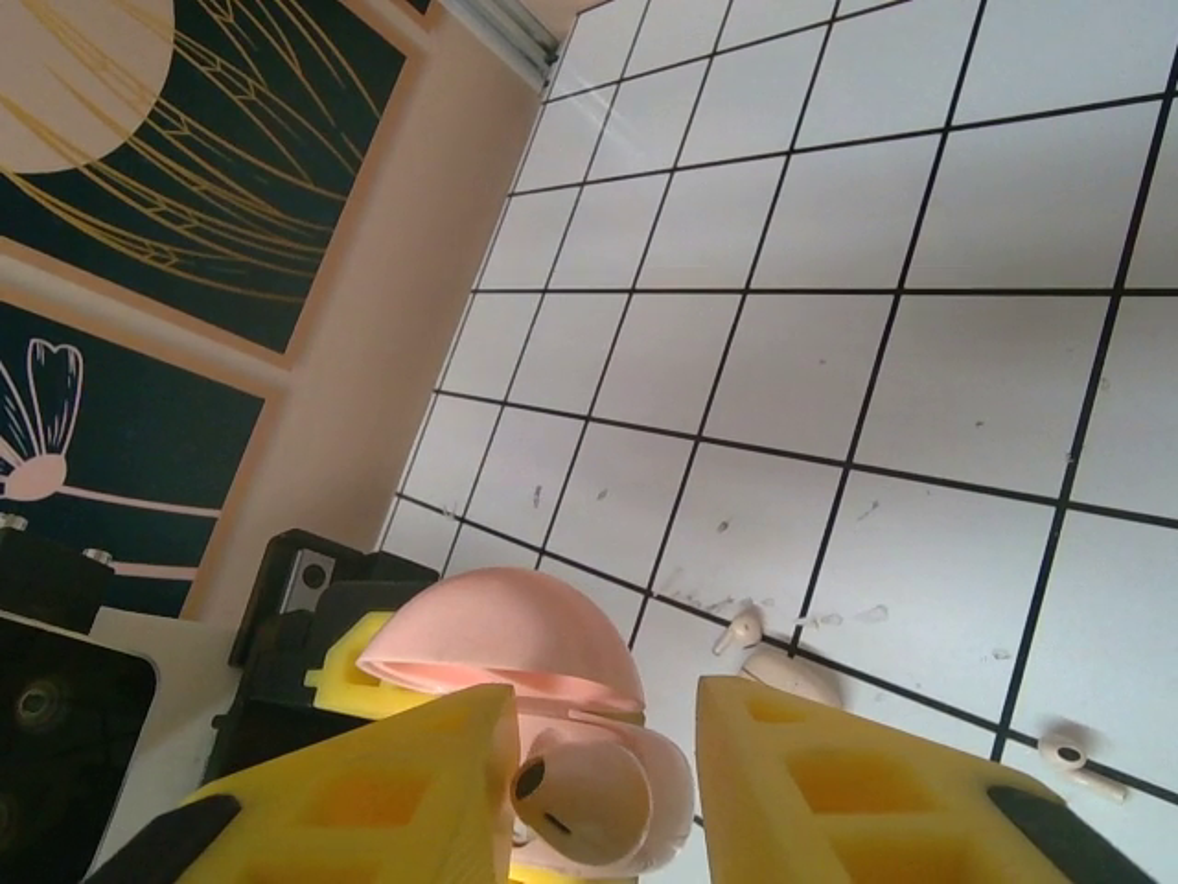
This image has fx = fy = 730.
I need the 3D location of the white floor tile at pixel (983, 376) in the camera's coordinate frame (x right, y down, z forward). What is it in cm?
Answer: (19.2, -3.5, 35.1)
Roughly where is the earbud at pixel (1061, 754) relative to the camera, in cm? Use x right, y down, z forward for the axes and give x, y, z.
Answer: (18.7, 12.1, 28.5)
